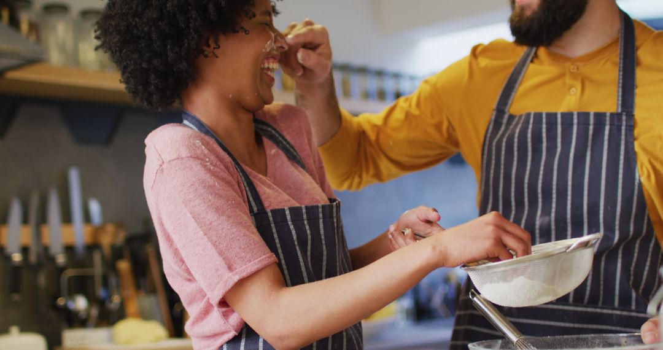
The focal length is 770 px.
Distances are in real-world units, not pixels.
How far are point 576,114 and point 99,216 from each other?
1.85 meters

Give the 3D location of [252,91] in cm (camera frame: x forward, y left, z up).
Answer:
(115, 12, 12)

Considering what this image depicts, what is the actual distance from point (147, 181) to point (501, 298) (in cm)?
48

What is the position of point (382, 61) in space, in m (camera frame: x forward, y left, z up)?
(3.73, -0.24, 0.55)

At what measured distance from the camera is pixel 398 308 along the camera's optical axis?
368 centimetres

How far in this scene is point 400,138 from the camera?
1696 mm

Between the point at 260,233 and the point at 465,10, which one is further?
the point at 465,10

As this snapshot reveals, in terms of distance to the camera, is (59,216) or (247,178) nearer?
(247,178)

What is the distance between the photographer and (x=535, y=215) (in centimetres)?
147

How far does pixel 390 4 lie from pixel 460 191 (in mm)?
1041

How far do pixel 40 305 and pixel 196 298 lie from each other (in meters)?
1.68

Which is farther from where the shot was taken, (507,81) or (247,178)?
(507,81)

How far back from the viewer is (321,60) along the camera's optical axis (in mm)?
1404

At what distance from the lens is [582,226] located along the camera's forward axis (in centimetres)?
142

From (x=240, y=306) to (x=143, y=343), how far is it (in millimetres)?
1499

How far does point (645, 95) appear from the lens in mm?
1414

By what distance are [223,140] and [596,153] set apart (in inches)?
28.1

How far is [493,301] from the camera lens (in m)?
0.99

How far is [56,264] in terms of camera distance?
8.65ft

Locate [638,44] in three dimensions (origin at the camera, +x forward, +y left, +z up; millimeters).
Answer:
(1481, -586, 249)

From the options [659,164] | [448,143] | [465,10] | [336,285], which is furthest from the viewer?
[465,10]

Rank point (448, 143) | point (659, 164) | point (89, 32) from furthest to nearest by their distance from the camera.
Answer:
point (89, 32) → point (448, 143) → point (659, 164)

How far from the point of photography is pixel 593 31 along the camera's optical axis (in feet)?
5.00
